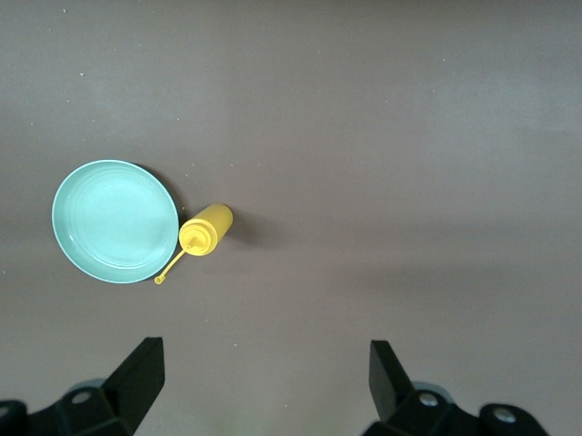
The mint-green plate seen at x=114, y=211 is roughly 0.196 meters across.
